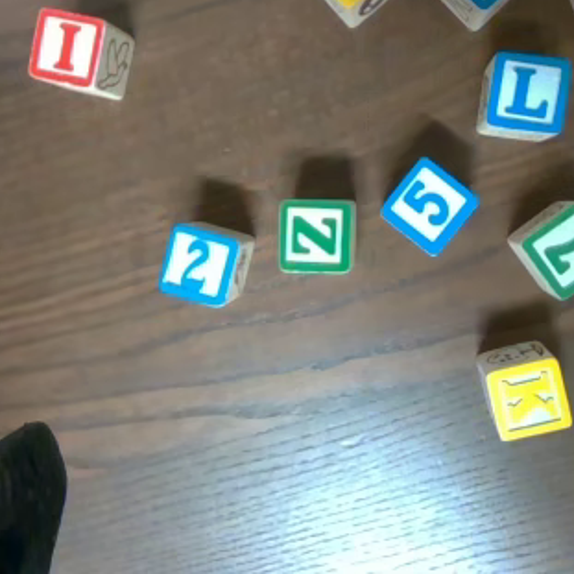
Pushing the red-lettered cube at (x=82, y=54) from its left side in the image, would it travel toward the edge or the middle of the photo? the middle
Which side of the red-lettered cube at (x=82, y=54), right or left, should a spoon go if it must sit between the red-lettered cube at (x=82, y=54) and the yellow-topped cube at (x=521, y=368) in the picture? right
If you crop this photo from the bottom edge upward, is the yellow-topped cube at (x=521, y=368) the last of the two to be cut away, compared with the red-lettered cube at (x=82, y=54)? no
If the image is revealed gradually from the bottom up, which of the red-lettered cube at (x=82, y=54) or the yellow-topped cube at (x=521, y=368) appears first? the yellow-topped cube
From the middle of the image, which direction, left or right, should a sideways sweep go so that it meets the yellow-topped cube at (x=521, y=368) on its way to the border? right
